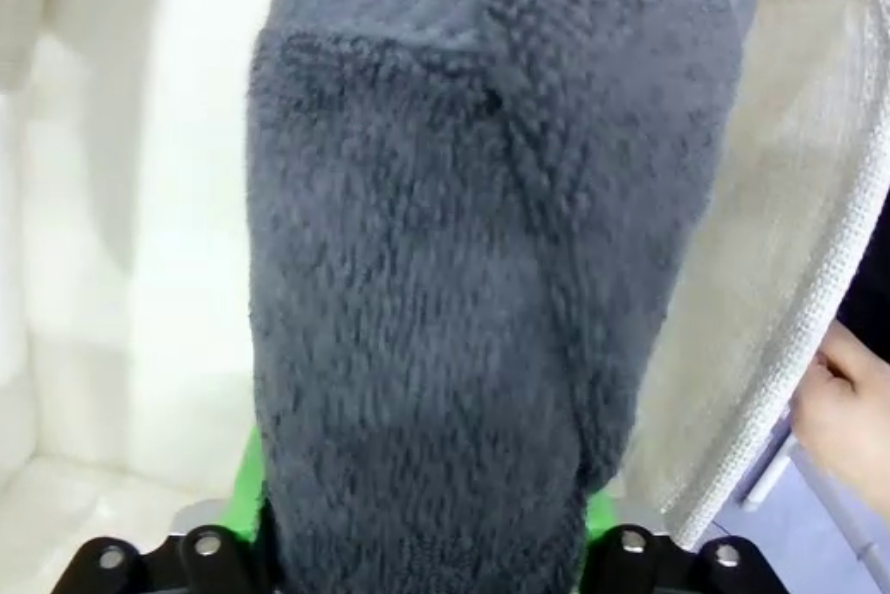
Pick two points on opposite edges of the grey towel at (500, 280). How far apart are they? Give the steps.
True span ≈ 5.9 cm
Edges: (251, 215), (660, 322)
Span in the image = √((660 - 251)² + (322 - 215)²) = 423 px
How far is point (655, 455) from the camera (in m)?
0.146
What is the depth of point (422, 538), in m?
0.091
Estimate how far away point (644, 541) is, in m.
0.098
